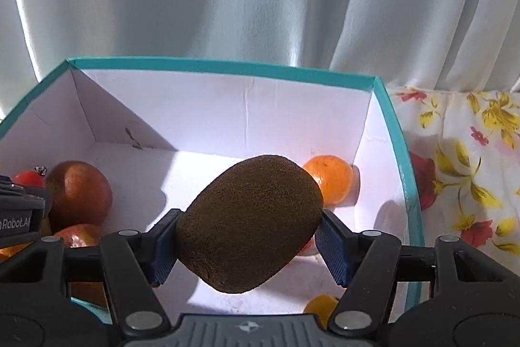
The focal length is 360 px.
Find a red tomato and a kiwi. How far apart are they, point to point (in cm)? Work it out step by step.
Red tomato: at (81, 234), depth ≈ 22.2 cm
Kiwi: at (258, 213), depth ≈ 11.8 cm
Offset across the image ≈ 12.8 cm
Depth offset = 22.2 − 11.8 = 10.4 cm
Total distance = √(offset across the image² + depth offset²) = √(12.8² + 10.4²) = 16.5 cm
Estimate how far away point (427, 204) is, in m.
0.297
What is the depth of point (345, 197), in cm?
29.4
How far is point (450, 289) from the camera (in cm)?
6.1
